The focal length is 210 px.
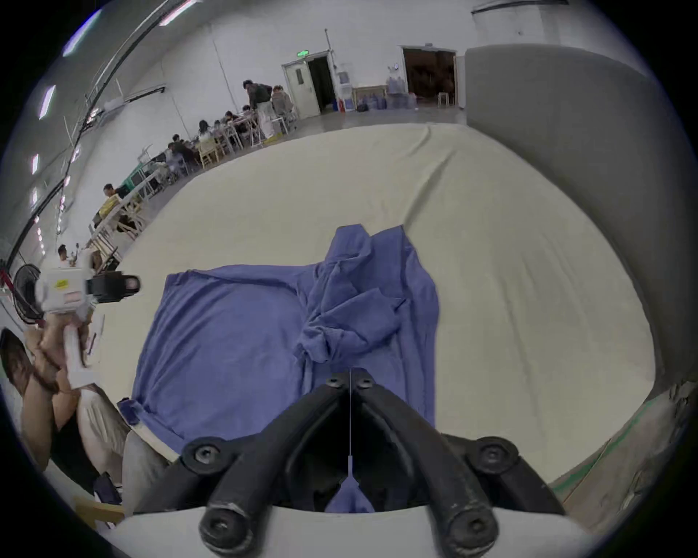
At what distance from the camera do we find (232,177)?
83.2cm

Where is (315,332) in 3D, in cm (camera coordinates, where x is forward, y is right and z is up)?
(24.7, -4.2, -6.6)

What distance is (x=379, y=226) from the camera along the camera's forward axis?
1.225ft

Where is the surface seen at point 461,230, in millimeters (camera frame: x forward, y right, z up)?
(332, 204, 87)

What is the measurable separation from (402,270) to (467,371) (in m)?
0.163

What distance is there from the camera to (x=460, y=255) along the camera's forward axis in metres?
0.299

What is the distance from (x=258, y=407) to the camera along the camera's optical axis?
0.208 meters

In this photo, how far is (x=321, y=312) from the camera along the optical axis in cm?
26.4

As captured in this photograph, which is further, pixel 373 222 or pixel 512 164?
pixel 512 164

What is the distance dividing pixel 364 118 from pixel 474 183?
16.139 ft

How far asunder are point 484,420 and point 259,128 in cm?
530.0

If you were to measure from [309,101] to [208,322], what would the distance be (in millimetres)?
7365

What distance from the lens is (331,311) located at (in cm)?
25.6

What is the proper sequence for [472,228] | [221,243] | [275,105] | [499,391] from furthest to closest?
[275,105] → [221,243] → [472,228] → [499,391]

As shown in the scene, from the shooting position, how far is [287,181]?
59.9 centimetres

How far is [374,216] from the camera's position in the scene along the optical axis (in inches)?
15.62

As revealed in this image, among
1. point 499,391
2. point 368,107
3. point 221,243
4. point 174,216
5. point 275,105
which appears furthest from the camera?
point 368,107

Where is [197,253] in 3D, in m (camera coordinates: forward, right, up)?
(0.459, -0.409, 0.071)

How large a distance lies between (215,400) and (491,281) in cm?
43.4

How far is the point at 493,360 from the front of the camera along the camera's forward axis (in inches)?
7.76

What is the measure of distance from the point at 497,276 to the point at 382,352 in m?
0.208

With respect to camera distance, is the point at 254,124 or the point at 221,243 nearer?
the point at 221,243

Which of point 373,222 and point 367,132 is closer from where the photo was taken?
point 373,222
